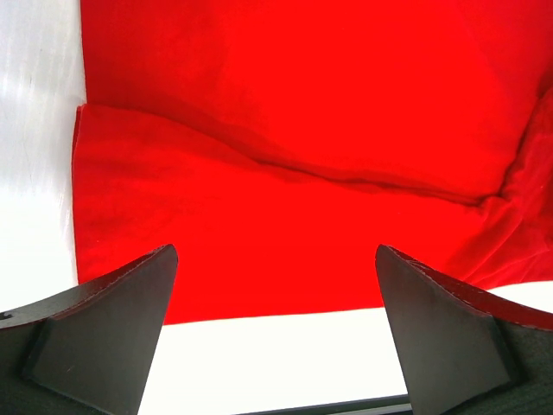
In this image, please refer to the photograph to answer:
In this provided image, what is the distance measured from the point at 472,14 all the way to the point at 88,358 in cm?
29.9

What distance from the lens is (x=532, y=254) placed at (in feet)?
1.222

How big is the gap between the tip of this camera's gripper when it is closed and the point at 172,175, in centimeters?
8.6

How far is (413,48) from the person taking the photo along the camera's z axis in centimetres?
22.9

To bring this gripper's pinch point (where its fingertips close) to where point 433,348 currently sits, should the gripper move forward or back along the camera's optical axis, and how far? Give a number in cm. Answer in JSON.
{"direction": "back", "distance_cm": 5.6}

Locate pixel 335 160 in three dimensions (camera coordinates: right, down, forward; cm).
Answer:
(4.0, -3.7, 23.7)

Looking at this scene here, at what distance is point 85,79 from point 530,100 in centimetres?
33.8

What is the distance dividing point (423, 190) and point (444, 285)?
0.664 ft

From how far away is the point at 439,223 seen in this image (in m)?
0.296

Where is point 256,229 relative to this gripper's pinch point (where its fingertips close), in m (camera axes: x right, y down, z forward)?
(-0.014, -0.006, 0.082)

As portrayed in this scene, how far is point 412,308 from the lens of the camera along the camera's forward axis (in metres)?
0.109

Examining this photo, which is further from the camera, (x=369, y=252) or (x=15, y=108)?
(x=369, y=252)

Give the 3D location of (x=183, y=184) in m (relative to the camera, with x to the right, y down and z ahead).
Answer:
(-0.056, -0.017, 0.202)

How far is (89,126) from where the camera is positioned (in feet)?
0.564

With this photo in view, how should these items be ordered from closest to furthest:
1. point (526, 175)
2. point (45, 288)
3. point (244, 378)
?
point (45, 288) → point (244, 378) → point (526, 175)

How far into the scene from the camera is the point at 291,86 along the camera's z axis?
20.7 centimetres

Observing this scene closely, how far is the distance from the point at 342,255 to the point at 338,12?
16.8 centimetres

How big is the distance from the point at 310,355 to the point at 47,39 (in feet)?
0.936

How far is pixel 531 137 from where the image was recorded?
1.007 feet

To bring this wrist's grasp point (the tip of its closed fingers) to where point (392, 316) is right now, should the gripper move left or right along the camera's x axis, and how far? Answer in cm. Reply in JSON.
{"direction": "right", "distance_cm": 4.5}

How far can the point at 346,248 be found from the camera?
0.879 feet

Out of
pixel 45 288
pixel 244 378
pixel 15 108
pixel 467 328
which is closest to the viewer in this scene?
pixel 467 328

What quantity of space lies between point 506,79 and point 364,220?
0.165 metres

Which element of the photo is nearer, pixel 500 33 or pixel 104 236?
pixel 104 236

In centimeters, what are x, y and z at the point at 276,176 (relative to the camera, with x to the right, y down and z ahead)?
(-0.2, -2.4, 22.4)

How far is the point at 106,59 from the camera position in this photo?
0.167 meters

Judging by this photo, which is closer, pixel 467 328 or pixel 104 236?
pixel 467 328
